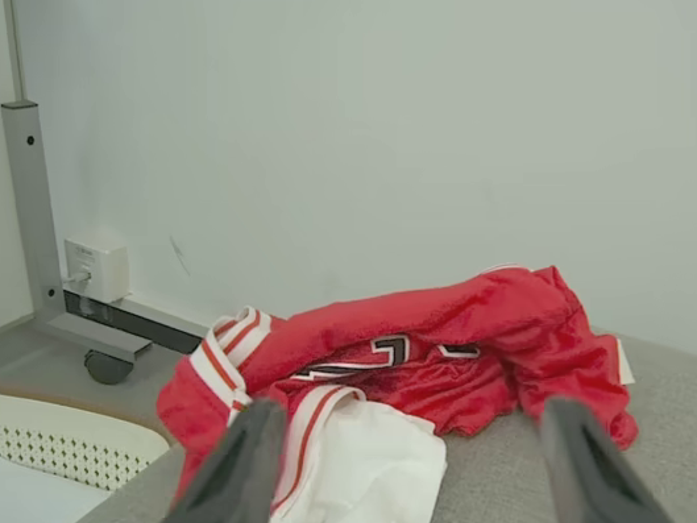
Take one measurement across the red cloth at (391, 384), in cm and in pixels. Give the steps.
Actual span ≈ 23.0 cm
Opposite edges: (164, 421), (619, 348)
Span in pixels = √((619 − 164)² + (421 − 348)²) = 461 px
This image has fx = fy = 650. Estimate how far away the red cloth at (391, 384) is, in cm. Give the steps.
Distance = focal length × actual span / span in pixels = 650 × 23.0 / 461 = 32.4 cm
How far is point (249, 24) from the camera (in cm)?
79.1
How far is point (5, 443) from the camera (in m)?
0.68
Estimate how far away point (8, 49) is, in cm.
79.3
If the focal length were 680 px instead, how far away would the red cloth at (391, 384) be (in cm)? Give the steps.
Distance = focal length × actual span / span in pixels = 680 × 23.0 / 461 = 33.9 cm
